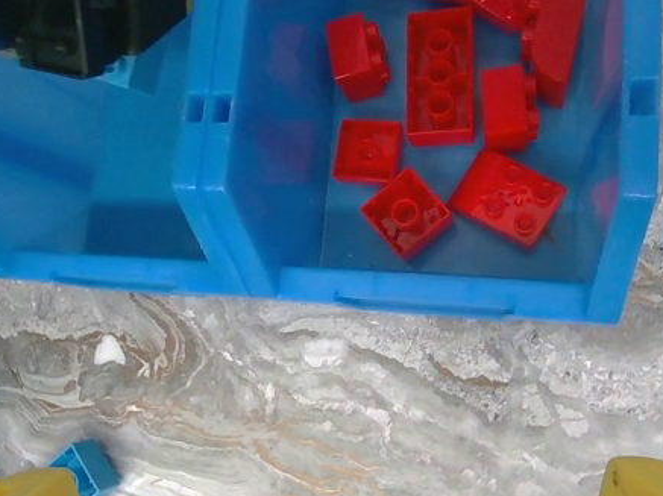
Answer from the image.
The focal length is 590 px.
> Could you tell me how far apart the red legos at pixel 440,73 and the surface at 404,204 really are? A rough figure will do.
Roughly 69 millimeters.
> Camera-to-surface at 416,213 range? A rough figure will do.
The depth is 282 millimeters.
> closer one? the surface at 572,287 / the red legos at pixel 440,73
The surface at 572,287 is closer.
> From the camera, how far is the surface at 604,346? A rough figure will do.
Close to 273 millimeters.
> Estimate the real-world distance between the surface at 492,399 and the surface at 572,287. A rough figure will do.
Around 83 millimeters.
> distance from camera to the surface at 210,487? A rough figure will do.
317 millimeters, roughly.
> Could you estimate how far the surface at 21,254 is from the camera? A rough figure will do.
Looks like 307 millimeters.
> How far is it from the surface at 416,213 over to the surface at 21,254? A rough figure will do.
Best guess: 204 millimeters.
